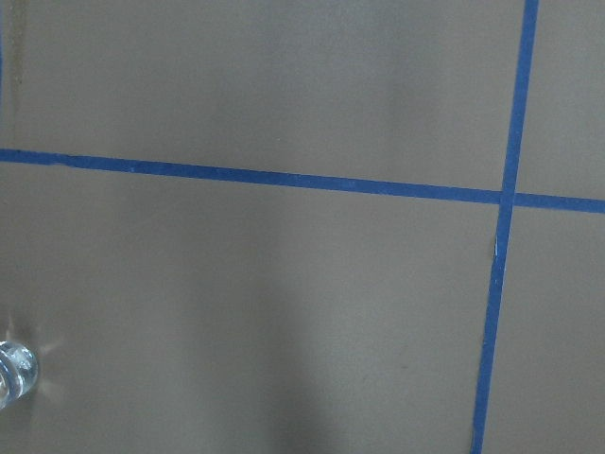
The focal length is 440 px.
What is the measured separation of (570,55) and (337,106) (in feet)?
0.581

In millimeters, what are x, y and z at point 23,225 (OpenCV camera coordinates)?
(-223, 0, 347)

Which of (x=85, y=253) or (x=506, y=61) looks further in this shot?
(x=85, y=253)

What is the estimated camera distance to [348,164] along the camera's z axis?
335mm

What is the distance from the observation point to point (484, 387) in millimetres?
345

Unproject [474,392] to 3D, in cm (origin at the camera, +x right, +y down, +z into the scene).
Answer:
(13.5, 13.2, 34.5)

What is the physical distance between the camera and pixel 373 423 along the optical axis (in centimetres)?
35.0

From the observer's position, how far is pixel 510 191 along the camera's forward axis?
333mm

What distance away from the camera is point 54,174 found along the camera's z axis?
1.124ft

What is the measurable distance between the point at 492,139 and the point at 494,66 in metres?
0.054

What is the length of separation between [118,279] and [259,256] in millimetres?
114

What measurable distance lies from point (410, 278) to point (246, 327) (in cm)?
13.5

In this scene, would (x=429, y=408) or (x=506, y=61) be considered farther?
(x=429, y=408)

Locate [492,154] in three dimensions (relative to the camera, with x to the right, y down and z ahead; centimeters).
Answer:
(14.3, -5.4, 33.1)

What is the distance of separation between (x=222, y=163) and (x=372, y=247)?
133 mm

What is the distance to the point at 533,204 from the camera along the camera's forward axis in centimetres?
33.3

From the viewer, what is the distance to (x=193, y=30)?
33.1 cm

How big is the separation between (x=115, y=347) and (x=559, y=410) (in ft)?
1.171

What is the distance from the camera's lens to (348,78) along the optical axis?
0.330 metres

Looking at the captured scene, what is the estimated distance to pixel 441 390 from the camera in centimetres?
34.6
